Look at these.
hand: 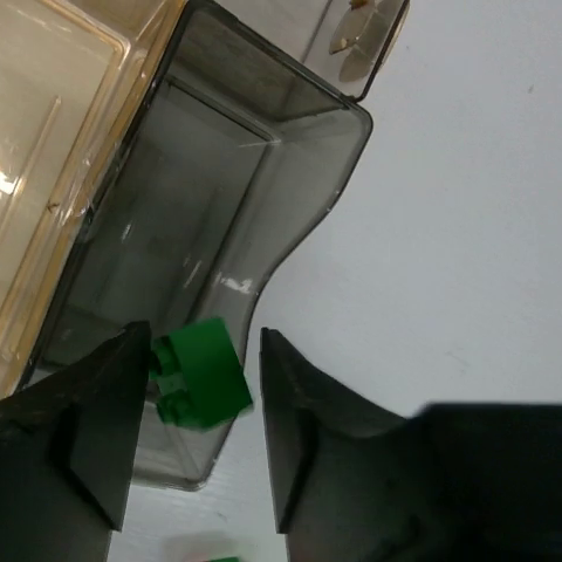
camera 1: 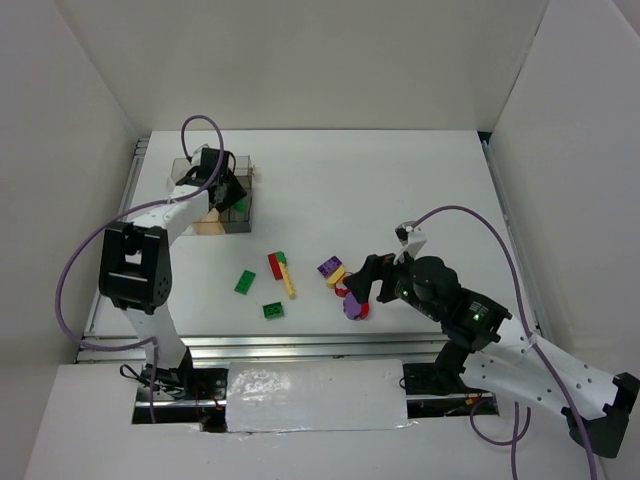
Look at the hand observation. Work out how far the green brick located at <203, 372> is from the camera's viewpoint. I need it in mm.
141
